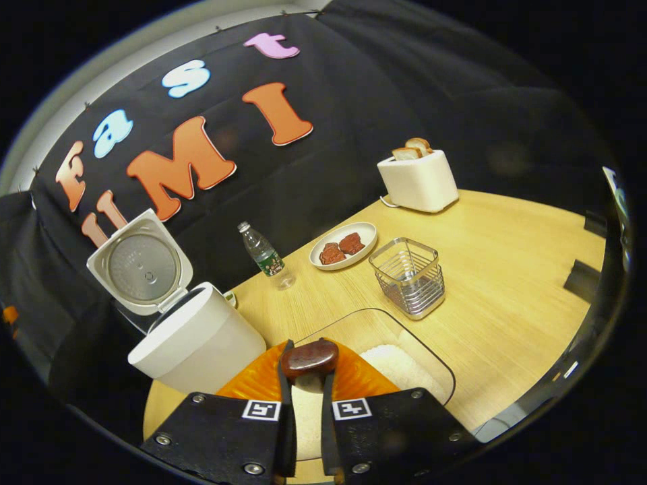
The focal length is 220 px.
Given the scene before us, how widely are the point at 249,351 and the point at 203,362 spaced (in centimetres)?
8.2

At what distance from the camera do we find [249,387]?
75mm

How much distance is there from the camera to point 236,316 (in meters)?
0.292

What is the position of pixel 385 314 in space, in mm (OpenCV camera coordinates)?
(102, 129, 318)

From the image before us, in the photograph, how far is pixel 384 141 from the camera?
75.9cm

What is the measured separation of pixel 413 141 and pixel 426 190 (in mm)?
169

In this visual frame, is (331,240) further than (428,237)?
Yes

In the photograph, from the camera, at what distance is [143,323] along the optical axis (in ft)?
2.468

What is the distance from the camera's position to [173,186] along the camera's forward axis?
60.0 centimetres

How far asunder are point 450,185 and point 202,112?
0.833 metres

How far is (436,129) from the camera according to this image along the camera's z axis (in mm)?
706

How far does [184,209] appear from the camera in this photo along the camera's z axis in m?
0.647

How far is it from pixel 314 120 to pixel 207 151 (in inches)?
15.77

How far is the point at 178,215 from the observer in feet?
2.118

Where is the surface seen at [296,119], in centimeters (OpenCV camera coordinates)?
(-8.5, -50.3, 65.4)

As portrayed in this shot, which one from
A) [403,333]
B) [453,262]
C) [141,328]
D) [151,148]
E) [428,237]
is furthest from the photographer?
[141,328]

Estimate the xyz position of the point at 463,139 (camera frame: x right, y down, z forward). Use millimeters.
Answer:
(574, -468, 637)

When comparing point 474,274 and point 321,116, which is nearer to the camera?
point 474,274

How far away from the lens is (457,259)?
34.1 cm

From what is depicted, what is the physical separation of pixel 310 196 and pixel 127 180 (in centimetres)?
72.6

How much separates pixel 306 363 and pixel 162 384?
26.63 inches

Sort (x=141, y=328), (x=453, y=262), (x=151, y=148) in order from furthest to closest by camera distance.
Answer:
1. (x=141, y=328)
2. (x=151, y=148)
3. (x=453, y=262)

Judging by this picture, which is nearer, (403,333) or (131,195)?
(403,333)
